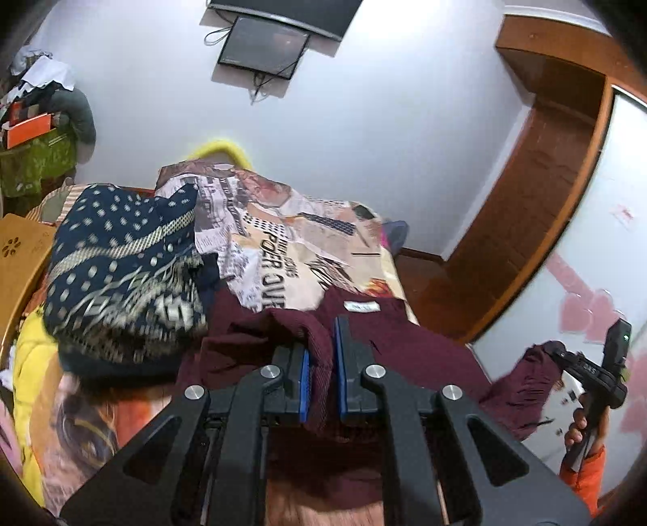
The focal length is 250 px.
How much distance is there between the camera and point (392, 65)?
42.26 inches

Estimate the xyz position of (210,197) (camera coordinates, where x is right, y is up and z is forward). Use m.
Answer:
(-0.275, 0.155, 0.541)

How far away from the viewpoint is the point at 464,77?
1.160m

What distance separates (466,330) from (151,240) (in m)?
1.898

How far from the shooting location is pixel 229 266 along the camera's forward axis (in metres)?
0.467

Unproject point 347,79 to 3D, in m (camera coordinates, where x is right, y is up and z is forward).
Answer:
(0.129, 1.001, 1.094)

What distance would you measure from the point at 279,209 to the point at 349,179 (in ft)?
3.156

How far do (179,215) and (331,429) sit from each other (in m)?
0.314

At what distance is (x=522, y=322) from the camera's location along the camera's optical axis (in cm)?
98.9

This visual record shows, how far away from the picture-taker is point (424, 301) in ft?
5.461

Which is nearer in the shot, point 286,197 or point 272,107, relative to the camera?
point 286,197

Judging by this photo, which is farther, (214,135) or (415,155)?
(415,155)

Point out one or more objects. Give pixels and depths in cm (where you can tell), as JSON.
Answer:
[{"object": "bedcover", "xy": [282, 259], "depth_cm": 50.8}, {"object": "maroon cardigan", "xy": [409, 347]}]

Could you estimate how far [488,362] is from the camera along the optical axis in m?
1.130

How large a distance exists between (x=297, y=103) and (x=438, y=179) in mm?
1189

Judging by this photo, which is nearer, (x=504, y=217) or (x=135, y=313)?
(x=135, y=313)

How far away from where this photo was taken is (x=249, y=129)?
115.9 cm

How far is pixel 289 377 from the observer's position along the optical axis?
77 mm
